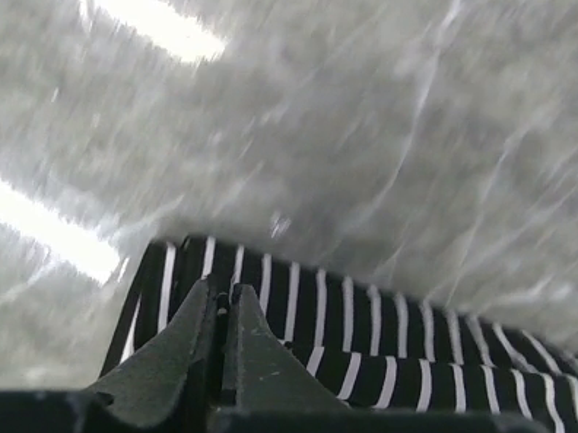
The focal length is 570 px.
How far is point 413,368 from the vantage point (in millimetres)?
178

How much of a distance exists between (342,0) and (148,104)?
0.227 ft

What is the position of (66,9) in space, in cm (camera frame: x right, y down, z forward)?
(-6.9, -6.4, 17.3)

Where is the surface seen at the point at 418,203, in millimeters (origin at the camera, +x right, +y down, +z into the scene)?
(44, -4, 197)

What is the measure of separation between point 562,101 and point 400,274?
0.078m

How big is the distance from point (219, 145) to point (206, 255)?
0.121 ft

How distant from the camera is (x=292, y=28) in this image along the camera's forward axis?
18.1 centimetres

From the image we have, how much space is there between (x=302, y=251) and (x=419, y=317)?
0.047 meters

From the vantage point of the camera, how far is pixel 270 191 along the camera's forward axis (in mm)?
192

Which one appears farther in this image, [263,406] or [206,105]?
[206,105]

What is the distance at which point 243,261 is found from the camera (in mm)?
193

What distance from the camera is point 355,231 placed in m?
0.197

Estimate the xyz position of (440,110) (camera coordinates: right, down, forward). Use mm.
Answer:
(49, -35, 191)

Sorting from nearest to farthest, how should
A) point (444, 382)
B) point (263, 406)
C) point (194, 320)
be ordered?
point (263, 406), point (194, 320), point (444, 382)

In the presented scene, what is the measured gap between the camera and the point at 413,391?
0.565 feet

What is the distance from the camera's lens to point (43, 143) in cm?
18.1

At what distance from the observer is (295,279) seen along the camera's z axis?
19.5cm

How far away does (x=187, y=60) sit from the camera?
18.0 centimetres

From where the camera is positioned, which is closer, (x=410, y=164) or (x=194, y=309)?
(x=194, y=309)

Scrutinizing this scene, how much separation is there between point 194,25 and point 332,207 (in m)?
0.074

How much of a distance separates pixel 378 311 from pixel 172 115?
9.5 centimetres

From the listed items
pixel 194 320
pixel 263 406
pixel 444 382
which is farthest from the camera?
pixel 444 382

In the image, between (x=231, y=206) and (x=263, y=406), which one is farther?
(x=231, y=206)
